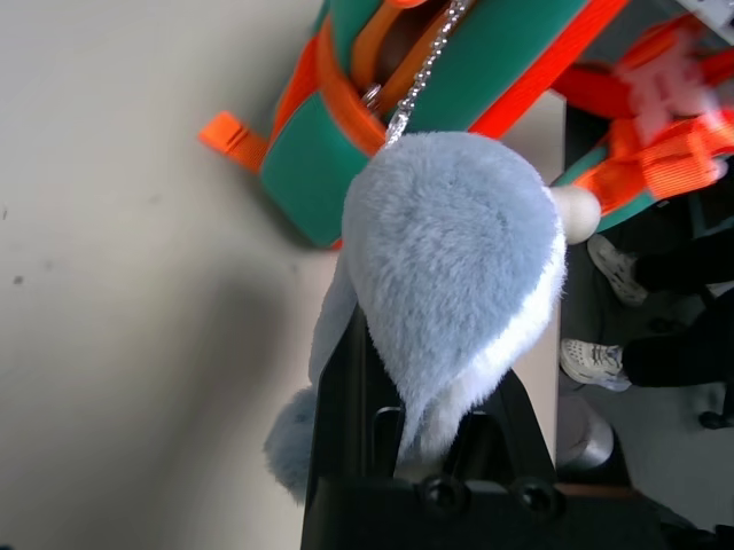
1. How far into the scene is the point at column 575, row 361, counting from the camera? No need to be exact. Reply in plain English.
About 101 cm.
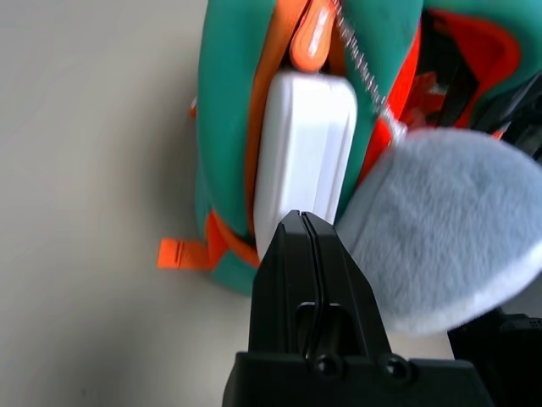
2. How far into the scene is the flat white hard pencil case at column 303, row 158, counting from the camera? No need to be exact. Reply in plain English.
About 12 cm.
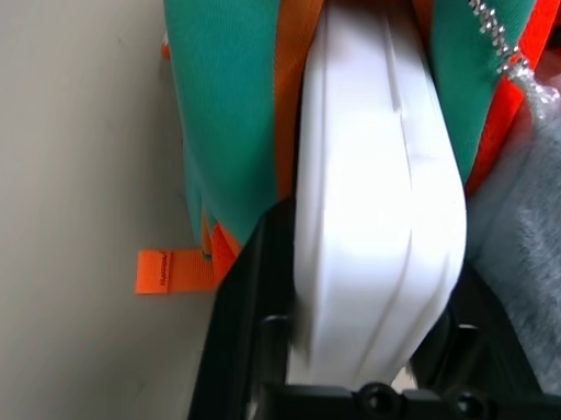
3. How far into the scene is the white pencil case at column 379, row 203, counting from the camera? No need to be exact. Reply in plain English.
About 7 cm.
